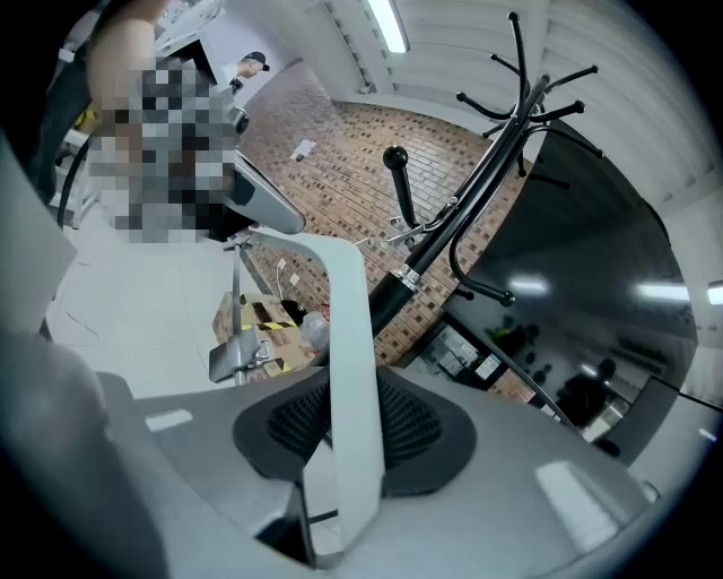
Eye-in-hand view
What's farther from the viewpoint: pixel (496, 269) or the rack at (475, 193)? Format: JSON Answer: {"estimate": "pixel (496, 269)"}
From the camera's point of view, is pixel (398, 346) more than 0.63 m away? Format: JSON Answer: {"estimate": true}
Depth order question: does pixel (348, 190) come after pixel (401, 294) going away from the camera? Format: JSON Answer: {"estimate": true}
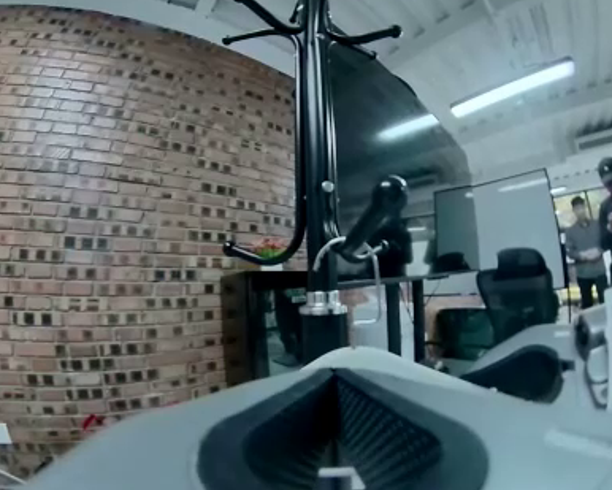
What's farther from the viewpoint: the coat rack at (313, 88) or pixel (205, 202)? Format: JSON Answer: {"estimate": "pixel (205, 202)"}
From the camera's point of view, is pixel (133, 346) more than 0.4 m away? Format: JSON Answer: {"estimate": true}
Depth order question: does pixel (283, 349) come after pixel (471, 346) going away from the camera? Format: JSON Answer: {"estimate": false}
